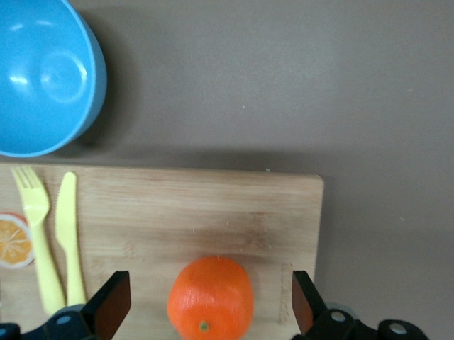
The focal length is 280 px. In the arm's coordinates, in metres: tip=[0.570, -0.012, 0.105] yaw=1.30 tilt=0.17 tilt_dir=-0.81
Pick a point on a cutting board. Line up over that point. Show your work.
Cutting board: pixel (213, 212)
Spot straight below the gripper: (227, 215)
Gap right in the image ≈ -0.013 m
Gap up in the image ≈ 0.003 m
Image right, in the arm's axes = (cos(yaw), sin(yaw)) = (cos(1.30), sin(1.30)) = (0.267, 0.964)
Image up, in the arm's axes = (-sin(yaw), cos(yaw)) = (-0.964, 0.267)
Move = gap right × image right + gap up × image up = -0.013 × (0.267, 0.964) + 0.003 × (-0.964, 0.267) = (-0.006, -0.012) m
Target = tip + move = (0.570, -0.012) + (-0.006, -0.012) = (0.564, -0.024) m
Distance to move = √((-0.006)² + (-0.012)²) = 0.013 m
Lined up before moving (within 0.02 m)? 0.013 < 0.02, so yes
